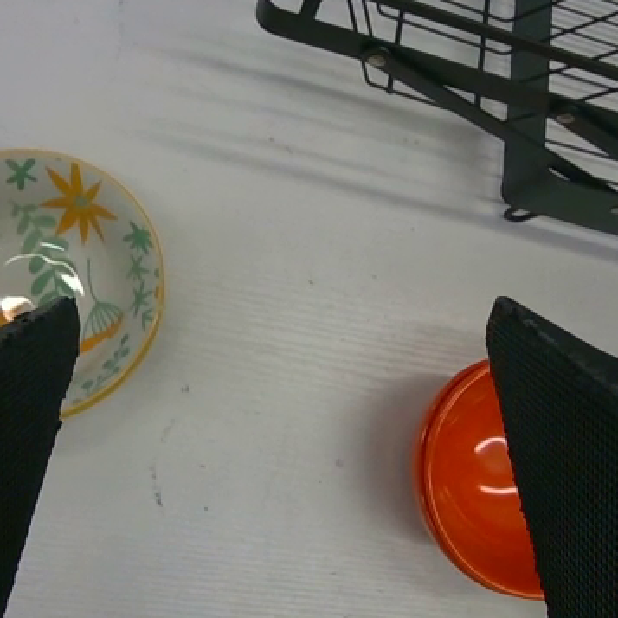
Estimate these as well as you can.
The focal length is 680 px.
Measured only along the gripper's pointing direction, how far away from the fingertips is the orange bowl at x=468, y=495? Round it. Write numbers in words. two inches
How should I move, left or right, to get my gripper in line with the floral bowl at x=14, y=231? left
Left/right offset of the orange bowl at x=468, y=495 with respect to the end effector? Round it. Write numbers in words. three inches to the right
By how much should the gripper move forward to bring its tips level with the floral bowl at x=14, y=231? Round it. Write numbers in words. six inches
